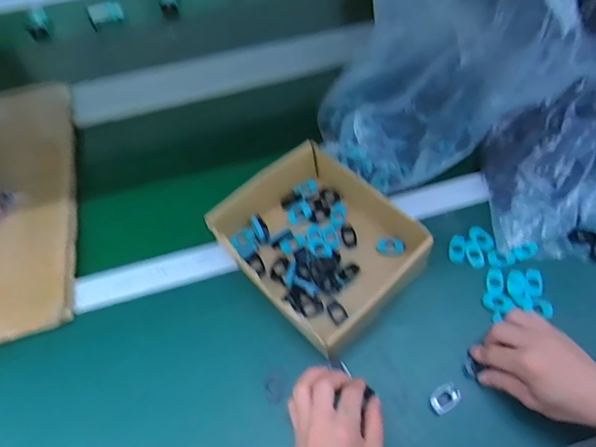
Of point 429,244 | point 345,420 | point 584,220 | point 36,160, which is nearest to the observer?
point 345,420

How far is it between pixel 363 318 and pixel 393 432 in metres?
0.121

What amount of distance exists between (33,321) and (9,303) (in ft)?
0.152

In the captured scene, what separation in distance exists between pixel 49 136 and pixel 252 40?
494 mm

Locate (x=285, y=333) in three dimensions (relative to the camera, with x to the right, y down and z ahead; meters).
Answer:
(-0.015, 0.135, 0.524)

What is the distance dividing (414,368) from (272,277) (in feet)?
0.642

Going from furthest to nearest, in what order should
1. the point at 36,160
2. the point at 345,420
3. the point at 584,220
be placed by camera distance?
the point at 36,160
the point at 584,220
the point at 345,420

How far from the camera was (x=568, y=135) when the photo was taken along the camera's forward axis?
1.632ft

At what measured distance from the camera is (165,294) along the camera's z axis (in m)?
0.564

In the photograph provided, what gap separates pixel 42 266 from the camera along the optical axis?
1.844ft

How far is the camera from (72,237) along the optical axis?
597 mm

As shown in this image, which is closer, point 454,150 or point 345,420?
point 345,420

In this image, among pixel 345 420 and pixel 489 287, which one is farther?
pixel 489 287

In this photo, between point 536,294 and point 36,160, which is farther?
point 36,160

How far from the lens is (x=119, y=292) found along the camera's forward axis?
1.816 ft

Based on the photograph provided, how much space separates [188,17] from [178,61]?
10.0 cm

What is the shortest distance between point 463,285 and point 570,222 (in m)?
0.157

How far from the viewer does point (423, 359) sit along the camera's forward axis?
457 millimetres

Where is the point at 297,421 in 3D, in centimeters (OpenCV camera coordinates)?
(0.0, 18.9, 40.4)

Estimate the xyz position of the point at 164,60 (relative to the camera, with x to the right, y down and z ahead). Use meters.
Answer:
(-0.293, -0.363, 0.972)

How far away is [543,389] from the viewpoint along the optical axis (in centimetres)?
36.8

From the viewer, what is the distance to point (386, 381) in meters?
0.452

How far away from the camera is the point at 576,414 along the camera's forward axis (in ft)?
1.175
